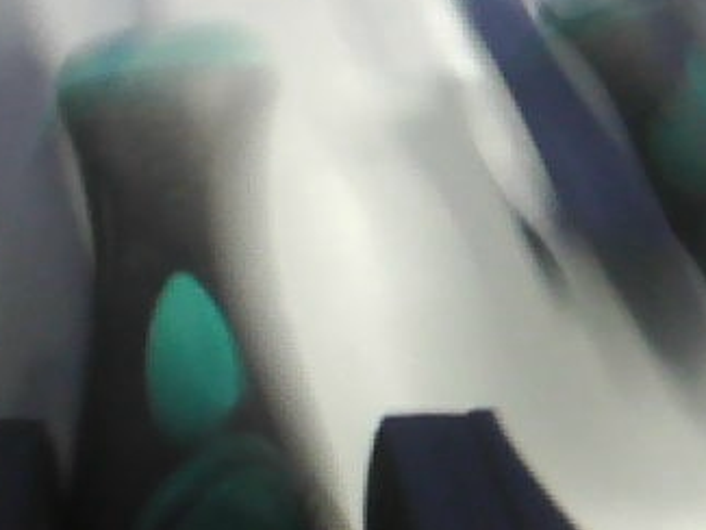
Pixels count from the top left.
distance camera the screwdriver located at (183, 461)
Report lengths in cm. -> 11.0 cm
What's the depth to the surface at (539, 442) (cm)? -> 21.1 cm
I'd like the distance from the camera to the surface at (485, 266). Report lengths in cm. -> 21.0 cm
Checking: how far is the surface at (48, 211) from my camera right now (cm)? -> 14.1 cm
